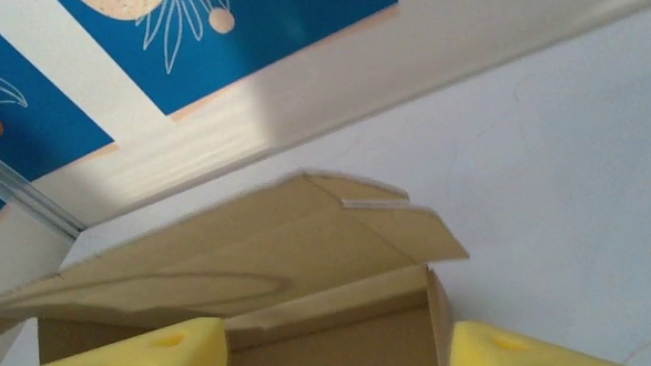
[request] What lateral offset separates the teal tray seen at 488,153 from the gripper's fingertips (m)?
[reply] I can't tell, because I don't see any teal tray.
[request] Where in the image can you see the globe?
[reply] I can't see the globe here.
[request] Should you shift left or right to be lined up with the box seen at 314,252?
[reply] left
